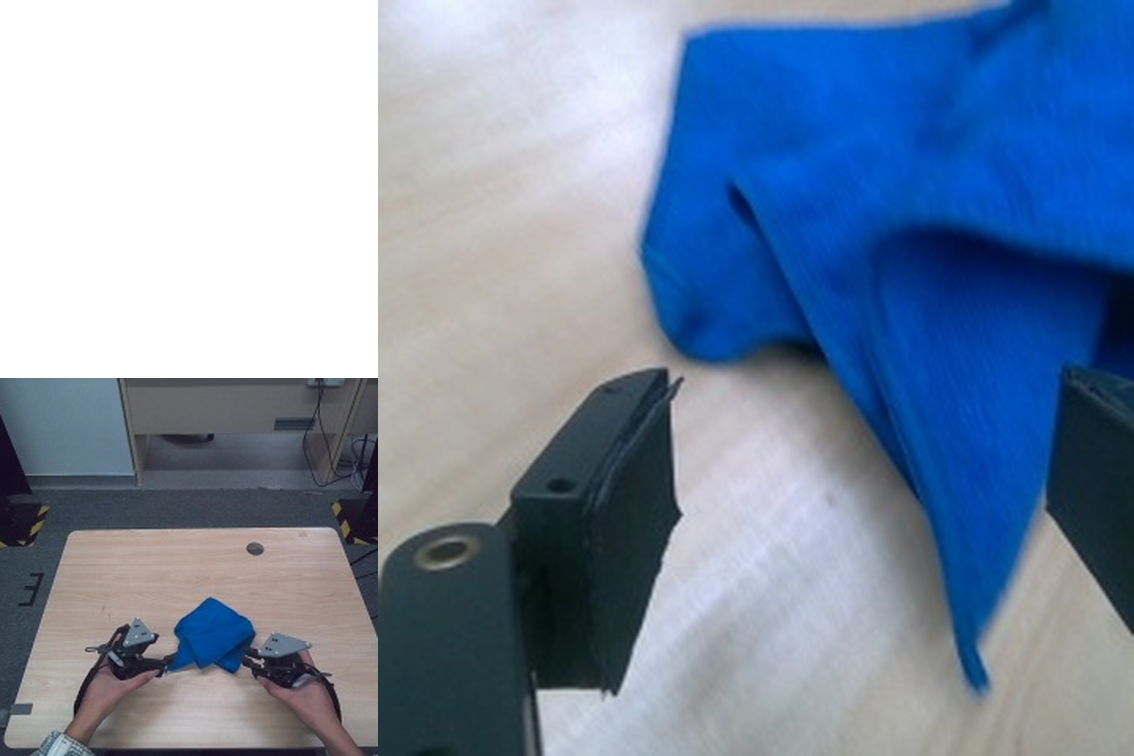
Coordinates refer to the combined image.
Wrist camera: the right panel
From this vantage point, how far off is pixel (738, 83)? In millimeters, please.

219 mm.

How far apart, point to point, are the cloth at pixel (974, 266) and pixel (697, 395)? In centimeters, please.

7.4 cm.

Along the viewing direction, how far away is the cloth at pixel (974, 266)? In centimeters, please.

13.8 cm.

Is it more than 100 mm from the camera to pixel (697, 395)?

Yep.

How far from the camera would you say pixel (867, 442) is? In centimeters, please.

16.4 cm.

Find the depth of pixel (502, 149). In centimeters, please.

22.3 cm.

